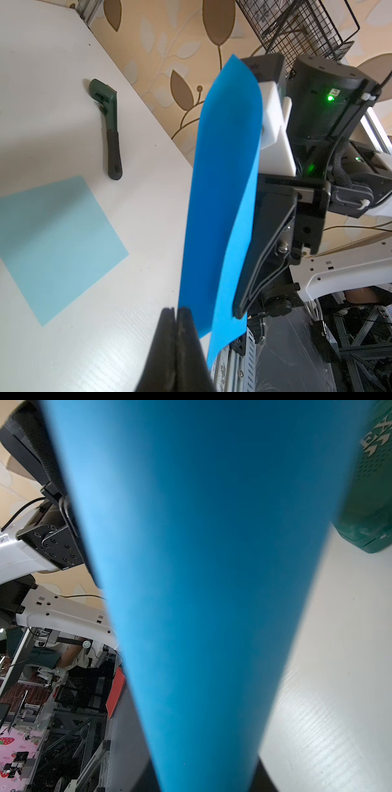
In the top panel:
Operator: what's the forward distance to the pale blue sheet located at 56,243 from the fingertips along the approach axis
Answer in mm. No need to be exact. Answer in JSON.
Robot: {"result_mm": 164}
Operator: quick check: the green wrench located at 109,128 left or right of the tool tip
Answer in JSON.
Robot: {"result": "left"}
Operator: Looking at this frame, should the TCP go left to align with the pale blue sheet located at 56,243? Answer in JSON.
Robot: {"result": true}
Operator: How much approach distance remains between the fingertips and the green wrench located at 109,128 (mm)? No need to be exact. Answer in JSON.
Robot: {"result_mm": 389}
